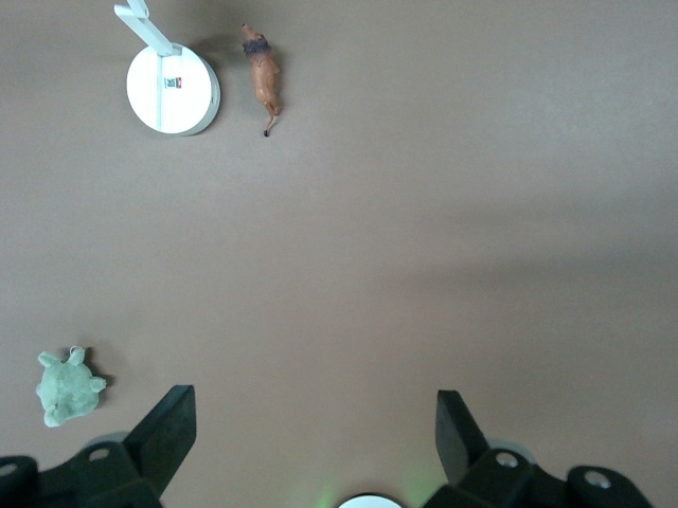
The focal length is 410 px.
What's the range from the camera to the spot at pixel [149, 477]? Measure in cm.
12.0

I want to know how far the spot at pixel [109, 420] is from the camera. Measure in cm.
69.4

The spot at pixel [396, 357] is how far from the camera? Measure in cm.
64.9

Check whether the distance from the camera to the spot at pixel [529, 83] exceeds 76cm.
No.

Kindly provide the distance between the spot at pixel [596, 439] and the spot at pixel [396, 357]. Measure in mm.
359

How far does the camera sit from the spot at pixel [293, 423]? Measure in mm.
680

